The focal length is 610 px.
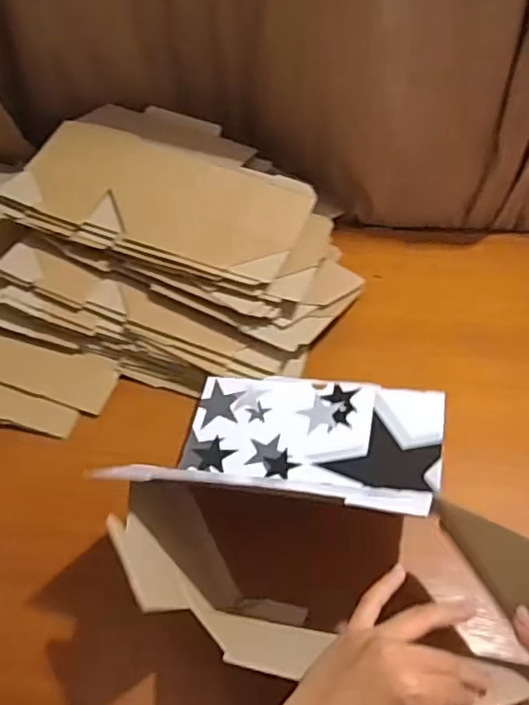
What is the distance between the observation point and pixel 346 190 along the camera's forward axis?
980 millimetres

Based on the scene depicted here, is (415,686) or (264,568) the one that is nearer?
(415,686)

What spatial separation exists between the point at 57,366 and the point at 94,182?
258mm

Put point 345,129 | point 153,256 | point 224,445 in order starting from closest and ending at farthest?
1. point 224,445
2. point 153,256
3. point 345,129

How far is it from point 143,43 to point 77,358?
0.498 meters

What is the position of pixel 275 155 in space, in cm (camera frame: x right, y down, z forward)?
(1.6, -34.1, 104.4)

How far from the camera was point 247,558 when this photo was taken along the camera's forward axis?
659mm

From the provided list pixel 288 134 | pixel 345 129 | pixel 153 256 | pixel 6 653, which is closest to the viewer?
pixel 6 653

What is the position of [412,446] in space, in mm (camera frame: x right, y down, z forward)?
(153, 97, 649)

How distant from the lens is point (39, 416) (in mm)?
761

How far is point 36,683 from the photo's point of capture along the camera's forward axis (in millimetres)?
568

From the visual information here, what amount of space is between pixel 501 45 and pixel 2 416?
764mm

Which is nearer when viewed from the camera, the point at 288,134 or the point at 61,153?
the point at 61,153

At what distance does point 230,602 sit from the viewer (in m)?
0.605

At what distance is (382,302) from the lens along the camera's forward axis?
3.013 ft

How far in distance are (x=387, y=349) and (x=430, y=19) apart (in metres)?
0.425

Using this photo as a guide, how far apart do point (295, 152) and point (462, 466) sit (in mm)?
560

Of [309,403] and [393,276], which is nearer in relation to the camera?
[309,403]

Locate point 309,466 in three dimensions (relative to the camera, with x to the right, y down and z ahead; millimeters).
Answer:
(47, 121, 661)

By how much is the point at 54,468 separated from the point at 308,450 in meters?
0.301

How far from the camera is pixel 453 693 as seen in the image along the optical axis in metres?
0.377

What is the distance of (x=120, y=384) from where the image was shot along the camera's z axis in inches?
31.50

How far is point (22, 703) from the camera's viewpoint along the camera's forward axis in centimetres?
55.9
